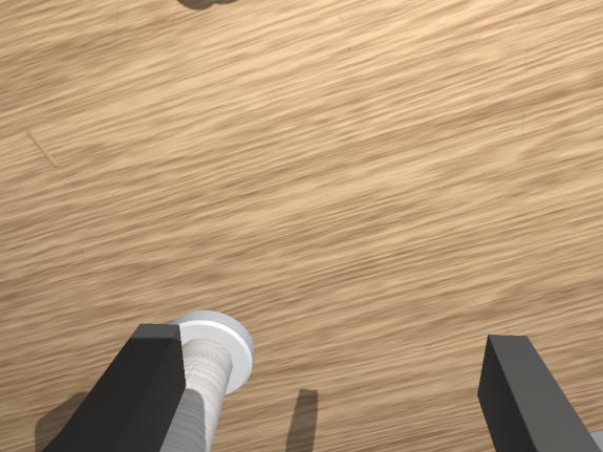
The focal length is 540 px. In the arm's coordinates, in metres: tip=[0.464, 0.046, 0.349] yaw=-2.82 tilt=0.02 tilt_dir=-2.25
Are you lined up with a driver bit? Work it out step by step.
Driver bit: at (42, 148)
Where the gripper would land: (332, 95)
Offset right in the picture ≈ -0.234 m
Offset up in the picture ≈ -0.048 m
Picture right, in the arm's axes = (cos(yaw), sin(yaw)) = (cos(-2.82), sin(-2.82)) = (-0.949, -0.316)
Picture up, in the arm's axes = (-sin(yaw), cos(yaw)) = (0.316, -0.949)
Move = offset right * picture right + offset up * picture up = -0.234 * (-0.949, -0.316) + (-0.048) * (0.316, -0.949) = (0.207, 0.119) m
Goal = tip + move = (0.464, 0.046) + (0.207, 0.119) = (0.671, 0.165) m
Length of the move = sqrt(0.207^2 + 0.119^2) = 0.239 m
Lined up (within 0.02 m)? 0.239 >= 0.02, so no
